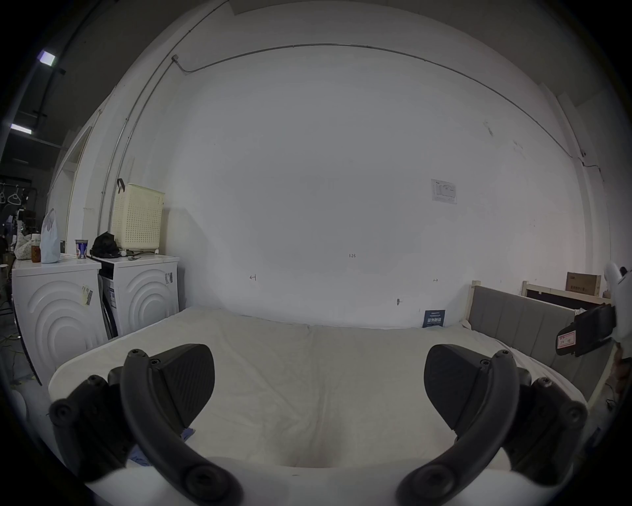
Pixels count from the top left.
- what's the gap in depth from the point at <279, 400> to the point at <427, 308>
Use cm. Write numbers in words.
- sixty-eight centimetres
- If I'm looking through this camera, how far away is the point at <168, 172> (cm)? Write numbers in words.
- one hundred twenty-eight centimetres
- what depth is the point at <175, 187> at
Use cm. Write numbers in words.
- one hundred twenty-seven centimetres
